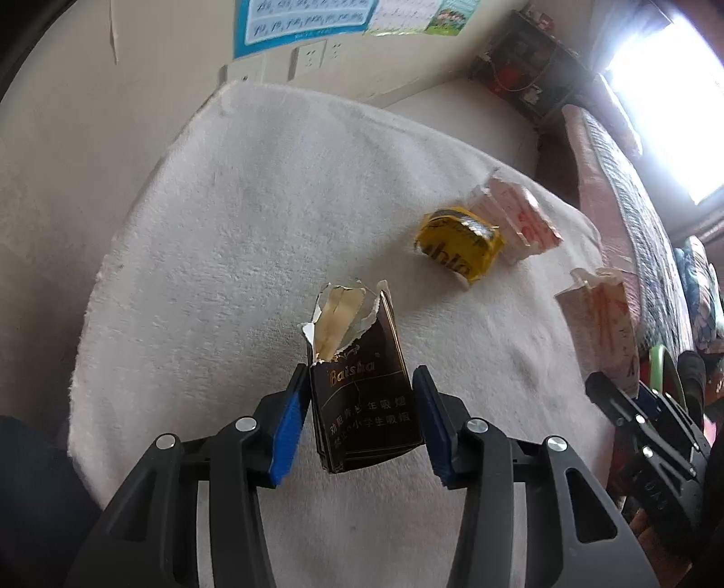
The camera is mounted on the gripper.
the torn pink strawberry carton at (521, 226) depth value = 206 millimeters
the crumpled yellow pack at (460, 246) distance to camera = 167 millimeters
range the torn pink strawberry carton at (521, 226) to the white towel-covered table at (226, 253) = 227 millimeters
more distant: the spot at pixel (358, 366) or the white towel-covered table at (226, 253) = the white towel-covered table at (226, 253)
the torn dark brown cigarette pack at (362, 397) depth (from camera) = 110 millimeters
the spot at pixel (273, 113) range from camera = 193 millimeters
